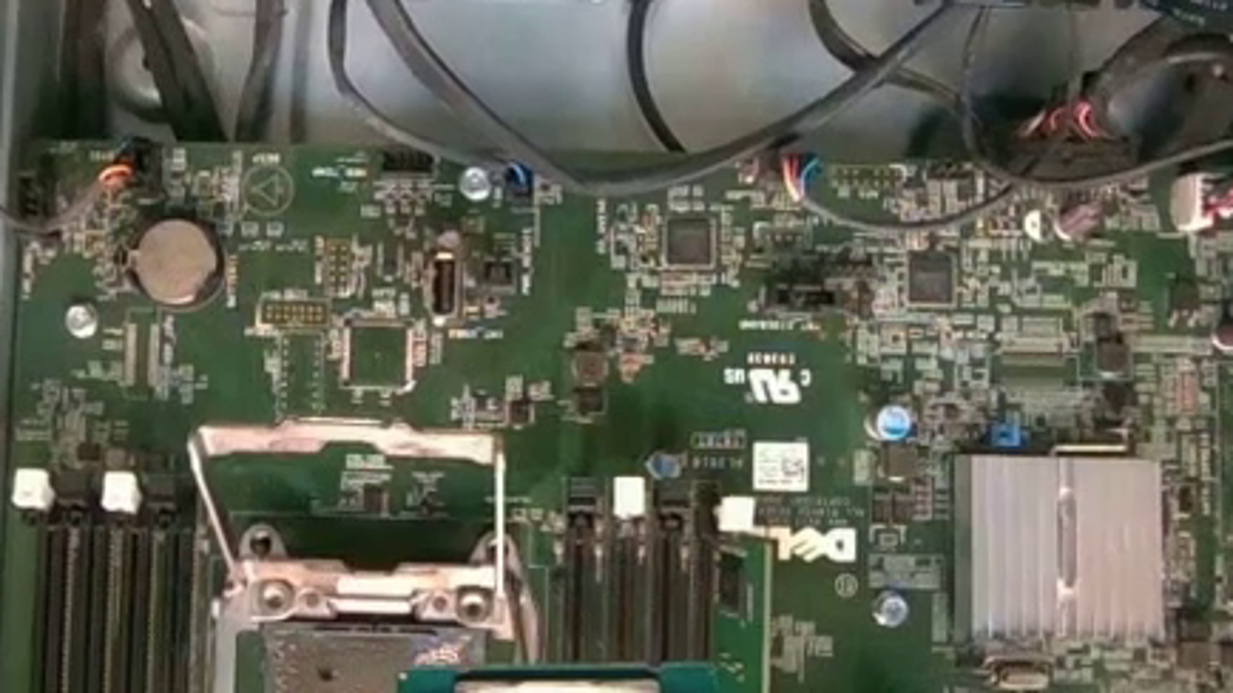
To put the silver heatsink dead centre, is aiming the camera a bit more to the right the correct fix? -> Yes.
What sign is the silver heatsink's horizontal offset from centre if leftward counts as positive, negative or positive? -> Negative.
